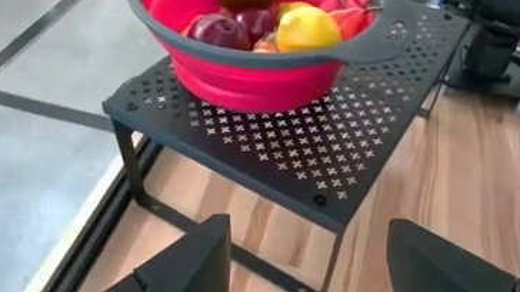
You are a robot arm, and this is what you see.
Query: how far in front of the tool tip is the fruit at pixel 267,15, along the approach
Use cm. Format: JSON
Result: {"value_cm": 31.5}
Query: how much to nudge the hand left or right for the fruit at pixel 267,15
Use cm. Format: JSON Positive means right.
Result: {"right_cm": -1.5}
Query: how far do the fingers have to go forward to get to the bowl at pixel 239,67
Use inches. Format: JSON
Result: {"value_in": 8.3}
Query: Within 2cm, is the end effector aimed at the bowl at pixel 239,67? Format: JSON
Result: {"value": false}
